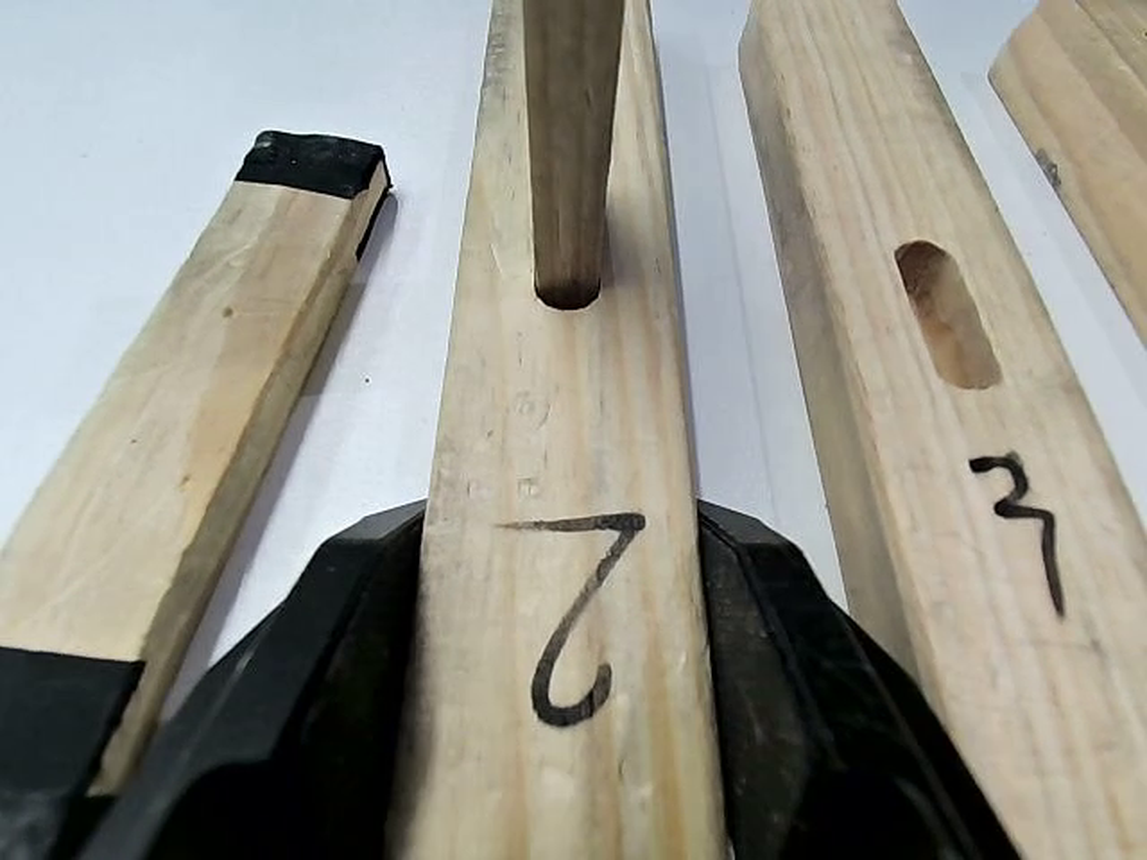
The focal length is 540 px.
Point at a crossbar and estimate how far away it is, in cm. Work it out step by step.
Location: (577, 128)
Edge pixels: (529, 154), (610, 154)
Size in the image = 610 - 529 = 81 px
True size: about 1.1 cm
Depth = focal length * true size / size in the image = 540 * 1.1 / 81 = 7.3 cm
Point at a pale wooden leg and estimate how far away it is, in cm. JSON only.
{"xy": [554, 448], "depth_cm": 8.7}
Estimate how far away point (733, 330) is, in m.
0.12
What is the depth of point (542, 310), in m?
0.10
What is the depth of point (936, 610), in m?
0.07
